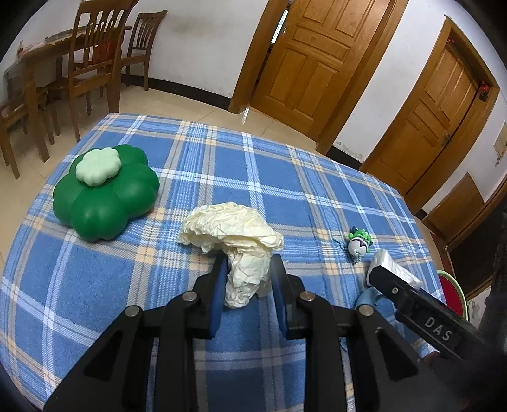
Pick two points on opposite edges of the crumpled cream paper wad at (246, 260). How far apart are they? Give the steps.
Actual size: about 6.8 cm
Opposite edges: (205, 205), (269, 290)
Size in the image = sqrt((269 - 205)^2 + (290 - 205)^2) = 106 px
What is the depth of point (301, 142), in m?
1.67
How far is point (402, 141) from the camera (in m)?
1.46
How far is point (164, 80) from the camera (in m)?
1.53
